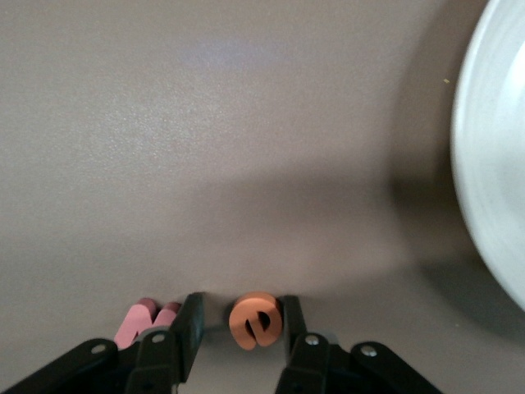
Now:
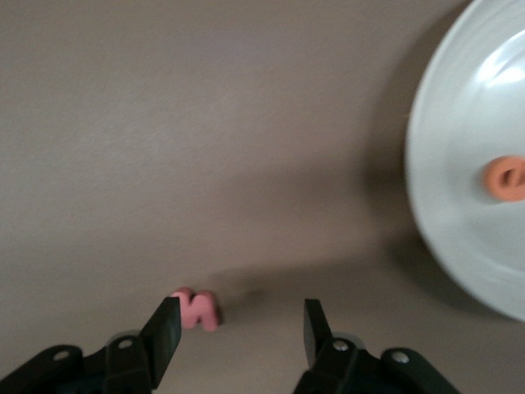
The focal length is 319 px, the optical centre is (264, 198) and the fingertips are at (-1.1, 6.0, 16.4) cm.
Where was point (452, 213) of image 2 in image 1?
[510, 225]
